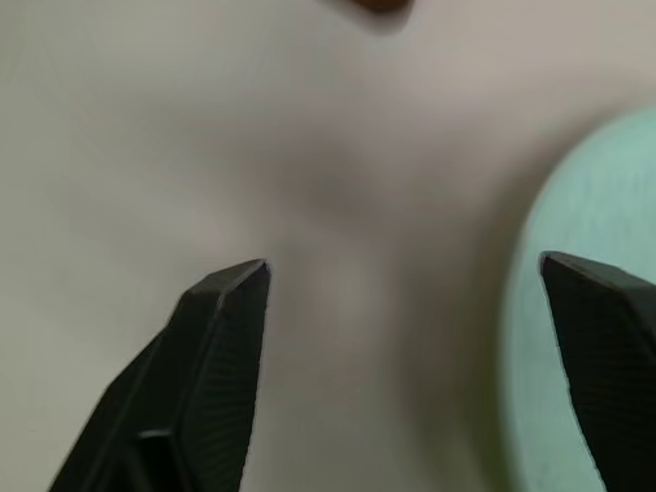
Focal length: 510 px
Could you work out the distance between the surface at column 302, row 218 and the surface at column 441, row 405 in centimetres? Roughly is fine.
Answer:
7 cm
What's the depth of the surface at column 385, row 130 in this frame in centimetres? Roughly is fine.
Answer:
17 cm
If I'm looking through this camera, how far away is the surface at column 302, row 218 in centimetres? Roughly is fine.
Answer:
16 cm
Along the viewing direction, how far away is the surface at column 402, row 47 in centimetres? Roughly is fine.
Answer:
19 cm
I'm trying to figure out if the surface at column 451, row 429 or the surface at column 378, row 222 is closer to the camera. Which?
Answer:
the surface at column 451, row 429
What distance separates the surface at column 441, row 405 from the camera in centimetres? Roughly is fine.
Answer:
14 cm
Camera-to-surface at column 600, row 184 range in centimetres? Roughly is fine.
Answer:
16 cm
